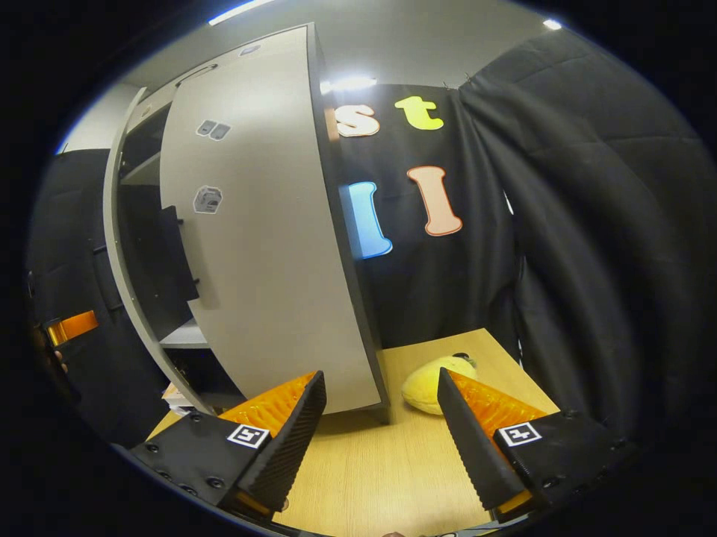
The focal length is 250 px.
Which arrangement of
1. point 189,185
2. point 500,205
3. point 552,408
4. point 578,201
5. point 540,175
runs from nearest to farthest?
point 189,185 → point 552,408 → point 578,201 → point 540,175 → point 500,205

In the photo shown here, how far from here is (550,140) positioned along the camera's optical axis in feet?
1.62

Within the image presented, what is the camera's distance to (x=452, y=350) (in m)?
0.77

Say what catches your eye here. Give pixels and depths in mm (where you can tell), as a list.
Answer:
- wooden table (381,478)
- yellow plush toy (428,380): 495 mm
- dark shelf (184,335): 440 mm

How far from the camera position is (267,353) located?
14.20 inches

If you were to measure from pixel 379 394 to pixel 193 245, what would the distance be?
44.6 centimetres

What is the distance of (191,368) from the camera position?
0.48 meters

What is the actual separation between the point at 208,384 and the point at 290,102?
74.8 centimetres

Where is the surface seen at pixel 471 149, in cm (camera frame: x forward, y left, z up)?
(87.6, -50.2, 63.0)

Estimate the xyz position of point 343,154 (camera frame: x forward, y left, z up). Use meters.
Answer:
(0.797, 0.064, 0.482)

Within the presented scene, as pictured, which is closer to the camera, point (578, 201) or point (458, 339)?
point (578, 201)

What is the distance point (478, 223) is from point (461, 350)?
1.919 ft

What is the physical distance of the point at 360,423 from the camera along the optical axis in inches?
18.99

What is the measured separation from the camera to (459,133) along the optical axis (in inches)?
35.08

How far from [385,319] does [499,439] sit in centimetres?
82.4

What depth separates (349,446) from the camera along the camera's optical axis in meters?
0.40

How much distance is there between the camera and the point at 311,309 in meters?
0.35

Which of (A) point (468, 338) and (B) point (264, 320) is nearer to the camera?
(B) point (264, 320)
